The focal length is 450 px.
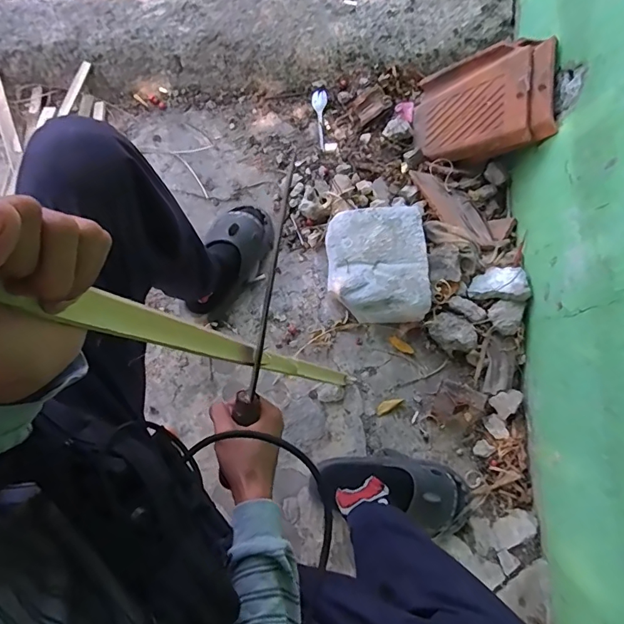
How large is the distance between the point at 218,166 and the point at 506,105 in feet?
2.096

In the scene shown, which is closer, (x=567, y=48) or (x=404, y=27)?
(x=567, y=48)

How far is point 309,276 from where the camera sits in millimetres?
1005

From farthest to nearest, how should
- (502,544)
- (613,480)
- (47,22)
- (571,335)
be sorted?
(47,22), (502,544), (571,335), (613,480)

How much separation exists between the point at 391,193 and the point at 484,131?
225 millimetres

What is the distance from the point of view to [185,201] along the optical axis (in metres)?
1.032

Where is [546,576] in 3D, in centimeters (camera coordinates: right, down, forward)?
(41.6, 46.7, 80.4)

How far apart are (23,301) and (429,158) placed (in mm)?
983

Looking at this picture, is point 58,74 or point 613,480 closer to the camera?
point 613,480

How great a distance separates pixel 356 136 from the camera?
3.528 feet

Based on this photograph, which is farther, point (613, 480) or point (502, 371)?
point (502, 371)

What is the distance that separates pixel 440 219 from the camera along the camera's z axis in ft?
3.164

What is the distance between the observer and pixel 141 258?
0.553m

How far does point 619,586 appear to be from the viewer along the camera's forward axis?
636 mm

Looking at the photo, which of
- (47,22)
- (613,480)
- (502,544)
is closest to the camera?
(613,480)

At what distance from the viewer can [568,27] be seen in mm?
806

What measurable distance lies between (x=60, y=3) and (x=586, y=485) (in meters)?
1.501

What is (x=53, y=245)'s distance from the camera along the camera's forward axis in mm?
212

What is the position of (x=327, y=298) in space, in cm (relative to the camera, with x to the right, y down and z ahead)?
(3.3, -2.9, 98.9)

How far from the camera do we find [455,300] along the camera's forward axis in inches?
37.07

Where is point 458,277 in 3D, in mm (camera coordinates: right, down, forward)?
(303, -71, 926)

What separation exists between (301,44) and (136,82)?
416mm

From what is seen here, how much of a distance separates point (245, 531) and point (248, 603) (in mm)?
60
